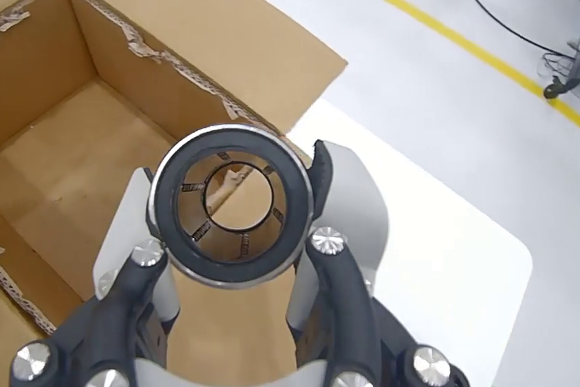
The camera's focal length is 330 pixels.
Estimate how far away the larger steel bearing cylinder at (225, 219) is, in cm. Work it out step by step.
Actual size: about 4.9 cm
Edge pixels: (204, 282), (257, 128)
Apparent size = sqrt((257 - 204)^2 + (282 - 128)^2) = 163 px
Depth = focal length * actual size / apparent size = 330 * 4.9 / 163 = 9.9 cm
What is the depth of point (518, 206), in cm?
124.7
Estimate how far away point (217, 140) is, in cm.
10.5
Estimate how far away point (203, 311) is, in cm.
23.0
